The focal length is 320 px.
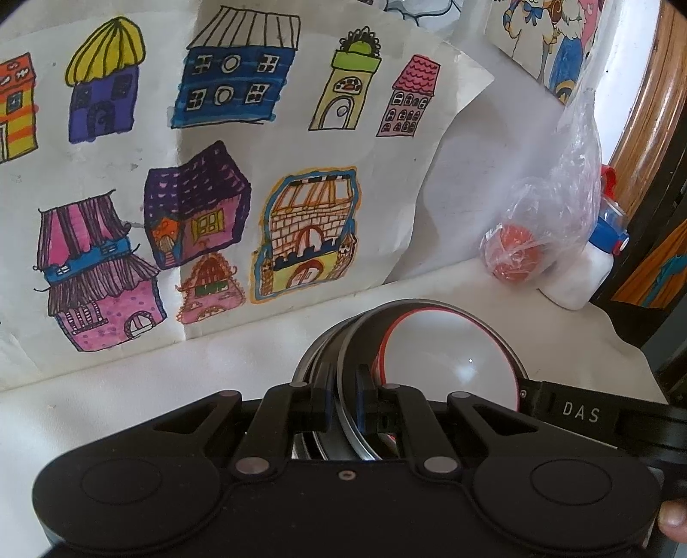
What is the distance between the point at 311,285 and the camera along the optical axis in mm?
247

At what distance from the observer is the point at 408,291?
12.30 inches

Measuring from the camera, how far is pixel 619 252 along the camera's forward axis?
299mm

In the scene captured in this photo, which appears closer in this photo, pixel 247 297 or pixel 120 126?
pixel 120 126

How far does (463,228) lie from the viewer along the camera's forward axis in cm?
33.9

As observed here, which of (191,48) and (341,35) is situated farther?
(341,35)

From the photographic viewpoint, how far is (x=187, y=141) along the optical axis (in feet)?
0.409

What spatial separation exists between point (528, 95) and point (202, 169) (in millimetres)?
304

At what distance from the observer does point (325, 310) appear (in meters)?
0.266

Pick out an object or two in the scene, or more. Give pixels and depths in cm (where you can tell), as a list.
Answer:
- water bottle (601, 253)
- counter (128, 407): 16.2 cm
- bagged red ball (513, 255): 33.0 cm
- stacked dishes (446, 360): 18.4 cm
- house drawing (206, 184): 14.7 cm

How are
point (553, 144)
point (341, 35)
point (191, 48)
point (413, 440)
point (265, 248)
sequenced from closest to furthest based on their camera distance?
point (413, 440)
point (191, 48)
point (341, 35)
point (265, 248)
point (553, 144)

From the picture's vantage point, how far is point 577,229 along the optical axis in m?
0.278

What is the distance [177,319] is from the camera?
0.196m

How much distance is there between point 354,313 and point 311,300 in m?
0.039

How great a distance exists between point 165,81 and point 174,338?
16.7cm

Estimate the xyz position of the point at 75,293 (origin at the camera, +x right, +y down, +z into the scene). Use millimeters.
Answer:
(-153, -2, 134)

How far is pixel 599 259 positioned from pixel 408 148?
29.3 centimetres

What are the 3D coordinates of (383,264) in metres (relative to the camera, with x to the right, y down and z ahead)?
(0.033, -0.028, 0.281)
